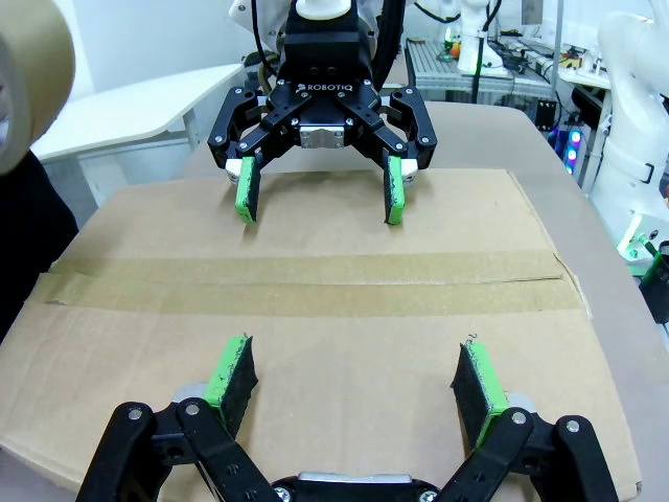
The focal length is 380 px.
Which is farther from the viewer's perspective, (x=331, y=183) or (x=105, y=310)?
(x=331, y=183)

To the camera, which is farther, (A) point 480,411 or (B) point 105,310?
(B) point 105,310

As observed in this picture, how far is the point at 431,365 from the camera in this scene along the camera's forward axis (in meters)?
0.155

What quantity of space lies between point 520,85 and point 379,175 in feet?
4.435

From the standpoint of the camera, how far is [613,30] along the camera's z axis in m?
0.373

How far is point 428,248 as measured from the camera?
212 millimetres

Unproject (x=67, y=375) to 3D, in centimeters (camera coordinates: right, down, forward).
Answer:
(-14.0, 6.3, 15.7)

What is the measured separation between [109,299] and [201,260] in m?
0.064

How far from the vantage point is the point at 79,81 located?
135.2 centimetres

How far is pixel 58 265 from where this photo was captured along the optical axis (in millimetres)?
233

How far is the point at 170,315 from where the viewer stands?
189mm

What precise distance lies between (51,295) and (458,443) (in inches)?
10.11

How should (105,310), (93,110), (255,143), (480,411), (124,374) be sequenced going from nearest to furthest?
(480,411) < (124,374) < (105,310) < (255,143) < (93,110)

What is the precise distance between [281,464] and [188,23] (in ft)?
8.374

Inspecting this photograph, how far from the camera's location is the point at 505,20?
6.244 ft

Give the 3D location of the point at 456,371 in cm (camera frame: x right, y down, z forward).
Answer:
(5.0, 4.7, 14.6)

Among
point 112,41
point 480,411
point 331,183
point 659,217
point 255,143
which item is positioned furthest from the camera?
point 112,41

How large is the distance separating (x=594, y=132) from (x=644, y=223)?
68.41 inches

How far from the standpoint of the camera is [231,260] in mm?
220

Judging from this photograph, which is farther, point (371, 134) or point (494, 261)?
point (371, 134)

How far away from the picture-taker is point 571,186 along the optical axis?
436 mm

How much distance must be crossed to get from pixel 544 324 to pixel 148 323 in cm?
20.3

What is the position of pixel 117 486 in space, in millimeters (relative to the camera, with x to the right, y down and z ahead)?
(-48, 51, 63)
